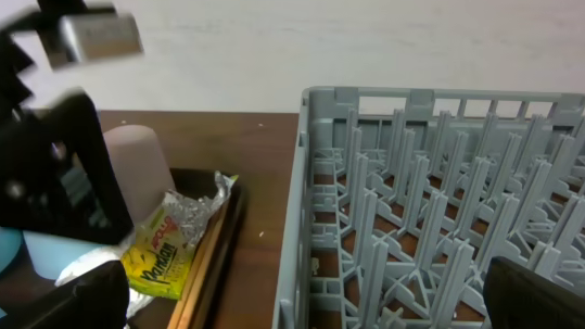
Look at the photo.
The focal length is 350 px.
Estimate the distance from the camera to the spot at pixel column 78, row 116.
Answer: roughly 6.1 inches
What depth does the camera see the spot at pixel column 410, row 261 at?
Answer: roughly 11.8 inches
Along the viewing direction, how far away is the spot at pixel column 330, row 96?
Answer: roughly 17.3 inches
